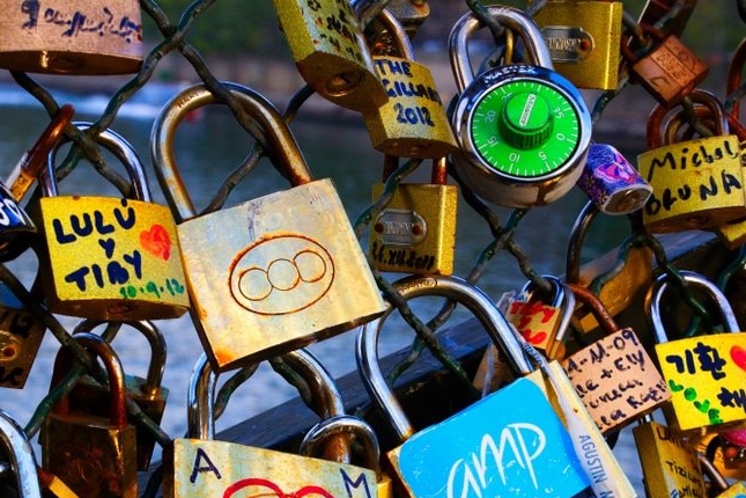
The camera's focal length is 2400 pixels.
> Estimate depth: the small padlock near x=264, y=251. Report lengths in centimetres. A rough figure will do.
approximately 66 cm
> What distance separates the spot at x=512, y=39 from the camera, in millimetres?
approximately 764 mm
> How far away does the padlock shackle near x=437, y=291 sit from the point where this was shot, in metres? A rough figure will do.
approximately 0.75 m
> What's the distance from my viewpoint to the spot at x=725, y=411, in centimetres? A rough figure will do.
approximately 80 cm
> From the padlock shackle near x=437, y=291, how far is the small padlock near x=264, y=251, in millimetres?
approximately 100 mm
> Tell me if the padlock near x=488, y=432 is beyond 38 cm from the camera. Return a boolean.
true
